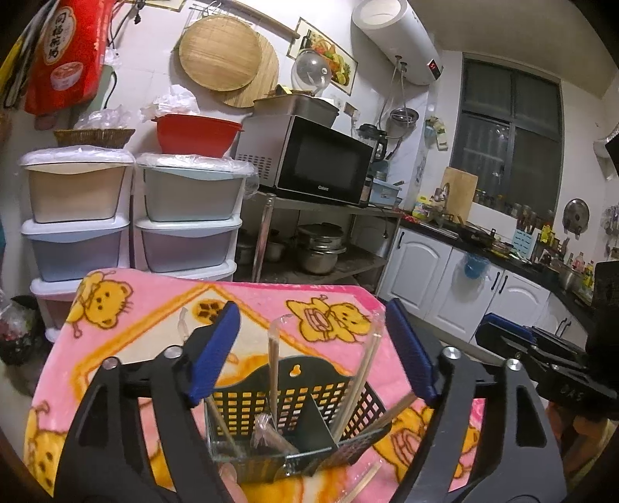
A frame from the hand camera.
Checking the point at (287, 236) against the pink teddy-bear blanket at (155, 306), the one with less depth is the pink teddy-bear blanket at (155, 306).
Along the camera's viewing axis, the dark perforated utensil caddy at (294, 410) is 23 centimeters out.
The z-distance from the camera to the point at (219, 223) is 67 centimeters.
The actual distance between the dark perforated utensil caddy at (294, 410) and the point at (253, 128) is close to 93 centimeters.
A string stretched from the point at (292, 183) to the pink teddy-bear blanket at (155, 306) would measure 57 centimeters.
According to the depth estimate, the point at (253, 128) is 85 centimeters from the camera.
